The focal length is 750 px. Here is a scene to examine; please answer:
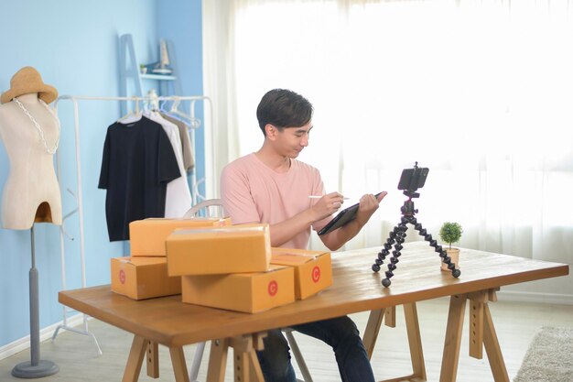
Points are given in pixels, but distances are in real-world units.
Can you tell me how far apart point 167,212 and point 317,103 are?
143 centimetres

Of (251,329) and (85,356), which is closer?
(251,329)

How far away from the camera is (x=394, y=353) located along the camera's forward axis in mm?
3789

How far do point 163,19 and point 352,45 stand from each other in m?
1.33

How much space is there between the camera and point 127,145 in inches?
165

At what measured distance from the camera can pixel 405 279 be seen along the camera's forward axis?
2332 mm

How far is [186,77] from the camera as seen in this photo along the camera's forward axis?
16.9ft

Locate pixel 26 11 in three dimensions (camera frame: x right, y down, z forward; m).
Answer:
(-1.38, -0.95, 3.96)

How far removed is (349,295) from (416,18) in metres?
3.21

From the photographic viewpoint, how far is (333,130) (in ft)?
16.6

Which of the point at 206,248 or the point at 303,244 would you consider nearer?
the point at 206,248

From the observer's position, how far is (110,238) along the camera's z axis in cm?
420

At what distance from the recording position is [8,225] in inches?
137

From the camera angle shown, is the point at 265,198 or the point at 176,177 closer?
the point at 265,198

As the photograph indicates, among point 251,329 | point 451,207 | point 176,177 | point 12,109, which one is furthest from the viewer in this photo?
point 451,207

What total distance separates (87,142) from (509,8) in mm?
2745

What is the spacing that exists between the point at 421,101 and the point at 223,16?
150cm

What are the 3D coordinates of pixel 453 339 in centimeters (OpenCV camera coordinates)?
(58, 52, 261)

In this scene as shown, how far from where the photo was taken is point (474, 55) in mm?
4809

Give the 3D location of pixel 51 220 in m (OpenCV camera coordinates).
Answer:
(-1.14, 0.14, 3.63)

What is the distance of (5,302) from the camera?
3.85m

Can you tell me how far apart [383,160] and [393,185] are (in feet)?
0.59

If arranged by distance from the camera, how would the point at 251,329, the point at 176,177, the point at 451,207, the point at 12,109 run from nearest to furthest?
the point at 251,329 < the point at 12,109 < the point at 176,177 < the point at 451,207
